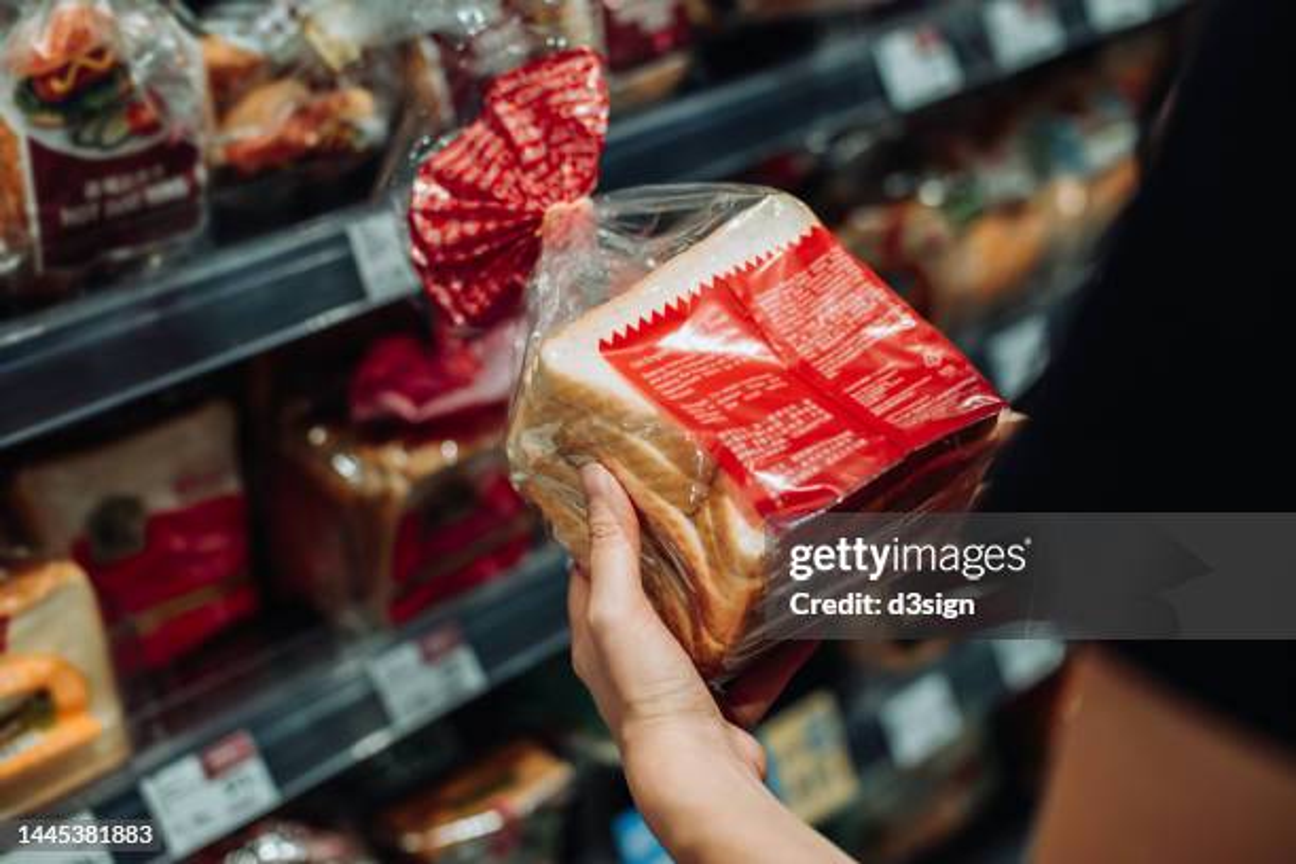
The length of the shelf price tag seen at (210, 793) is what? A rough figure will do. I make the shelf price tag seen at (210, 793) about 58 mm.
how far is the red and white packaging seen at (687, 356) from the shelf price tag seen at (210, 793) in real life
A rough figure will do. I'd say 356 mm.
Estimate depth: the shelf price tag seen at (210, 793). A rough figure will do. Its depth is about 1063 mm.
